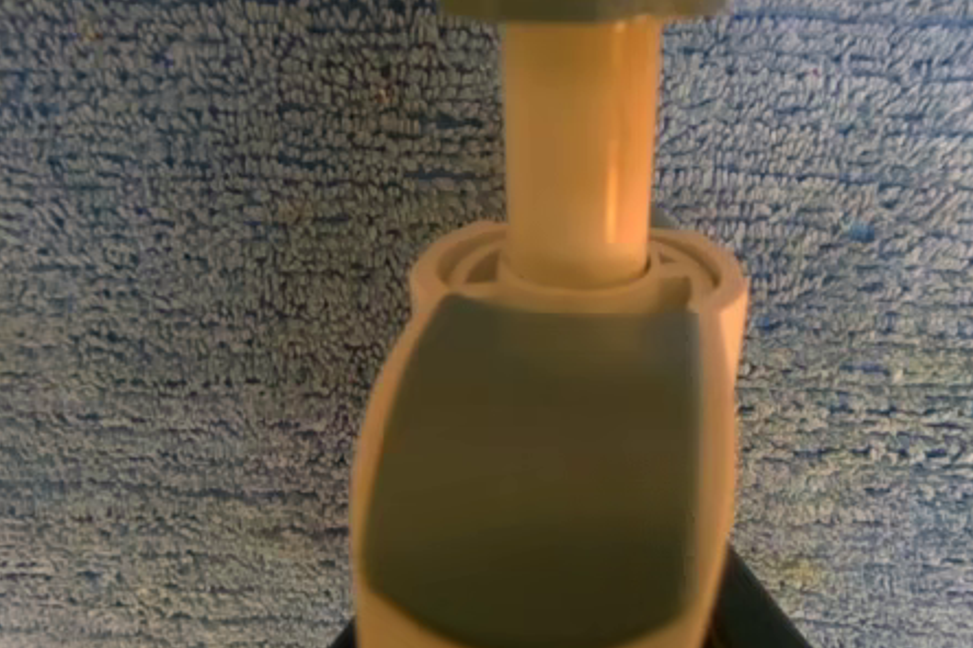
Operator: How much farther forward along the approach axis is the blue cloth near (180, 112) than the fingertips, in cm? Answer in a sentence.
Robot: For the fingertips to be even with the blue cloth near (180, 112), the arm must advance 3.5 cm.
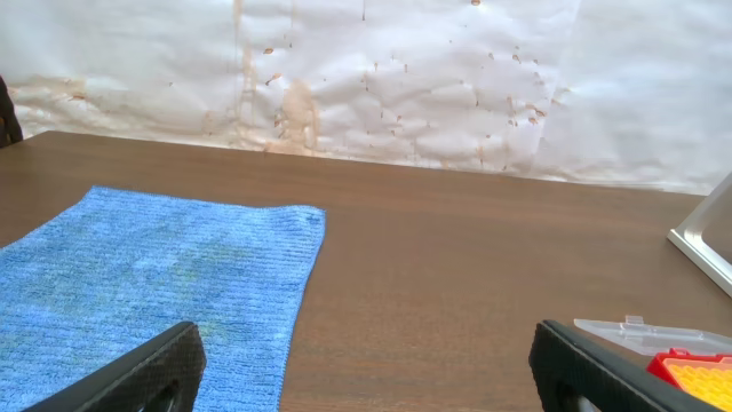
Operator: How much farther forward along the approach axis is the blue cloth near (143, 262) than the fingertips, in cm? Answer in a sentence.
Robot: For the fingertips to be even with the blue cloth near (143, 262), the arm must advance 21.2 cm.
